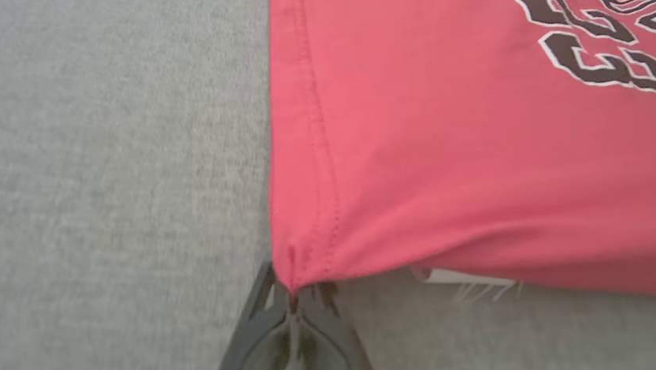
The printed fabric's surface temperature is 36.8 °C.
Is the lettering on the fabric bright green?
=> No, it's dark with a white outline.
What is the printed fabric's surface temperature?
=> 36.8 °C
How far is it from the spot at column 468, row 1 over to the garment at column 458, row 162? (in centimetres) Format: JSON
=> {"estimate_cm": 13.1}
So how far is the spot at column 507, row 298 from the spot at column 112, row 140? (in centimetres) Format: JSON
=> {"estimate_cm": 14.0}
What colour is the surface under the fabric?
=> The surface is grey.
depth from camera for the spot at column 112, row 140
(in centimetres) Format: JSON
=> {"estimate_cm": 12.8}
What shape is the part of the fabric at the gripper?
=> It is a corner that narrows to a point.
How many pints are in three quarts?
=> There are six pints in three quarts.
